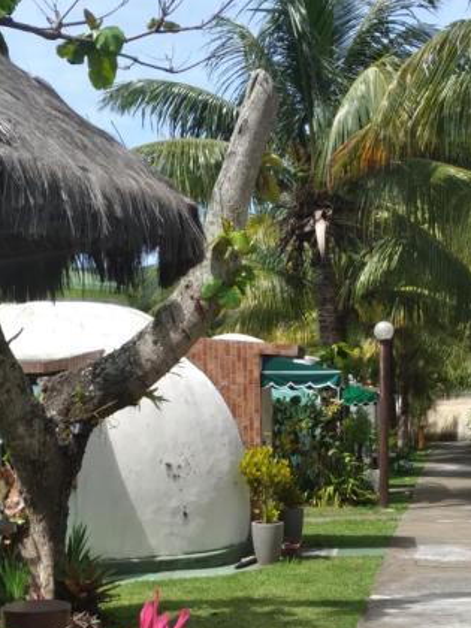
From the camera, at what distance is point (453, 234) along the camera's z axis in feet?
67.0

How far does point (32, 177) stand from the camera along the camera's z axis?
5.03 metres

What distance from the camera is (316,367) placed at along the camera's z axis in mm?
18910

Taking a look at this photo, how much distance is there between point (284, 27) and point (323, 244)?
366 cm

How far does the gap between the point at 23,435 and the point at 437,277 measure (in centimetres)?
1400

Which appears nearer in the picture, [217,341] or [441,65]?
[441,65]

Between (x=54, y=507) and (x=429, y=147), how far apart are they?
39.5 feet

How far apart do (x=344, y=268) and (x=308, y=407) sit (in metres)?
5.08

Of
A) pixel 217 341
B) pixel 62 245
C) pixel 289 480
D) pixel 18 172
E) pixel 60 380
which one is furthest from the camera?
pixel 217 341

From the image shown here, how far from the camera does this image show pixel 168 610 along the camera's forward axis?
10184 mm

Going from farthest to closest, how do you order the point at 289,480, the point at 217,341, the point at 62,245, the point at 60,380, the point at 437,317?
1. the point at 437,317
2. the point at 217,341
3. the point at 289,480
4. the point at 60,380
5. the point at 62,245

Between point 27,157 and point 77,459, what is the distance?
415cm

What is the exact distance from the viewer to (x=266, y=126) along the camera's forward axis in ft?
29.9

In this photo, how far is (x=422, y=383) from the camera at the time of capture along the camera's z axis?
47312 millimetres

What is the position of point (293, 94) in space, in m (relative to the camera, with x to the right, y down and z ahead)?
(0.99, -3.69, 19.47)

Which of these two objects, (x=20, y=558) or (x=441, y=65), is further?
(x=441, y=65)

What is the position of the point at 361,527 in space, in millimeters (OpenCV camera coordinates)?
(1981, 3341, 17125)

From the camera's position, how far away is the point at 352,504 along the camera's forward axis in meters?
20.9

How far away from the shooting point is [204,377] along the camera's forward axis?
14054mm

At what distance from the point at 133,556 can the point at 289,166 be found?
31.2ft

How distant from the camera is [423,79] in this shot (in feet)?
48.0

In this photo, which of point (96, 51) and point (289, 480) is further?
point (289, 480)

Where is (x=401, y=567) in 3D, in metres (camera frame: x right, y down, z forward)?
(1.95, 2.96, 12.72)
